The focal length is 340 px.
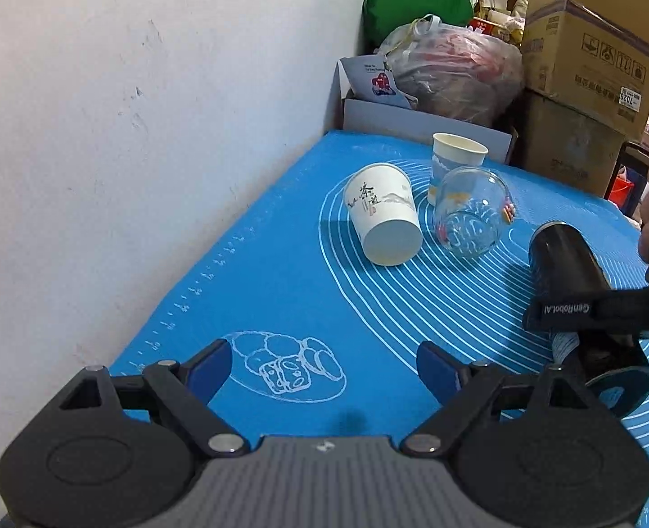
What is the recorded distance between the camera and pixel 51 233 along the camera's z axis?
0.144 meters

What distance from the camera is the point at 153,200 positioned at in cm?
23.0

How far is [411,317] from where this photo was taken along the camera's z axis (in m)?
0.244

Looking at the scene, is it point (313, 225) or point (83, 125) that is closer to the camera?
point (83, 125)

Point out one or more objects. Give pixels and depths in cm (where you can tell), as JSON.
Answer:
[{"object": "black cup", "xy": [563, 277], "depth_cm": 20.9}, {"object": "small upright paper cup", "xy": [457, 151], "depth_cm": 34.7}, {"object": "white paper cup", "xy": [383, 213], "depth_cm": 26.8}, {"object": "glass jar", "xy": [471, 218]}]

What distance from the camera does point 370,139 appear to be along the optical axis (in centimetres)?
62.8

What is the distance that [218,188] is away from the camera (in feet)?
1.048

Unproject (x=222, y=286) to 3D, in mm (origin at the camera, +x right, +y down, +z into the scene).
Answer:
(-80, 17, 254)

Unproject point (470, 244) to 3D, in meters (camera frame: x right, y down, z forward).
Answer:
(0.137, -0.018, 0.296)

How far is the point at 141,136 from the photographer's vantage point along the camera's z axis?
0.199 metres

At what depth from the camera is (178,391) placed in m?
0.078

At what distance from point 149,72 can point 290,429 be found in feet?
0.809

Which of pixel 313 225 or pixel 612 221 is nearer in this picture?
pixel 313 225

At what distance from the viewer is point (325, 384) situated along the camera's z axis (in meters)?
0.192

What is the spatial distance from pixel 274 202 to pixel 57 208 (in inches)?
9.94

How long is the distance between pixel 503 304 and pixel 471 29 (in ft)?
2.462

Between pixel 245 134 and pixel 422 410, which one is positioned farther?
pixel 245 134

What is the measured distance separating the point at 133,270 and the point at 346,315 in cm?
16.3
